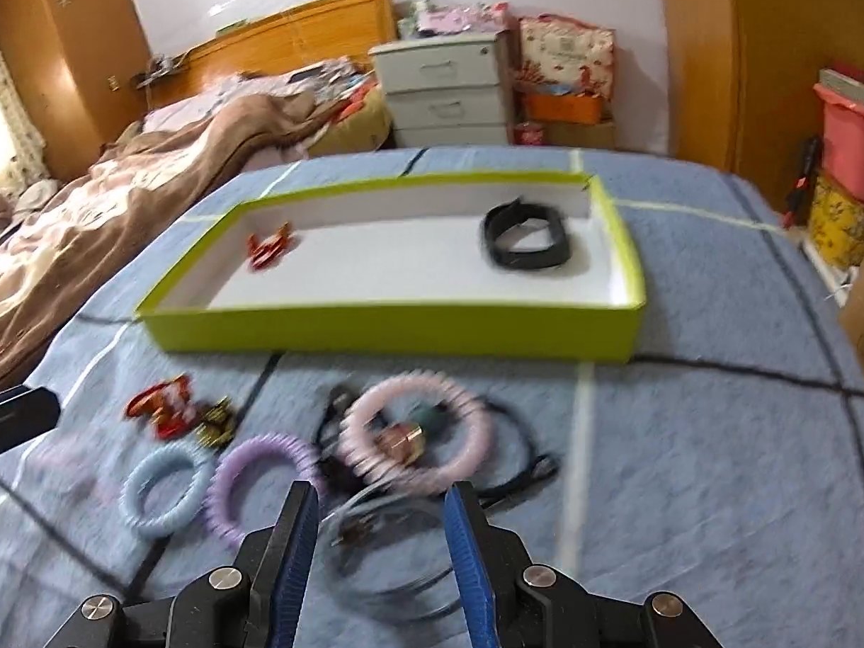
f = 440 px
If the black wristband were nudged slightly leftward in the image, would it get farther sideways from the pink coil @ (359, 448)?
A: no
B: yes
A
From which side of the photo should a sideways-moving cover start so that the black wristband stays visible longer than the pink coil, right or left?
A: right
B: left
B
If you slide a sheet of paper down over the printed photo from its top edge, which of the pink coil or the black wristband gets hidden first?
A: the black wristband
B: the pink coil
A
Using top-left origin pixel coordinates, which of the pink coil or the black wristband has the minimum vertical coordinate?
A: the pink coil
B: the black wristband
B
